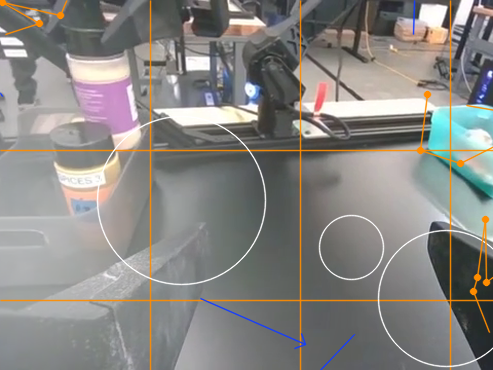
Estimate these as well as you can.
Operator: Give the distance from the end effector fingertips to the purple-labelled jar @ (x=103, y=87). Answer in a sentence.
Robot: The separation between the fingertips and the purple-labelled jar @ (x=103, y=87) measures 10.6 inches.
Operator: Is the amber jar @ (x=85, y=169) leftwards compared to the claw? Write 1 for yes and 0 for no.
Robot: 1
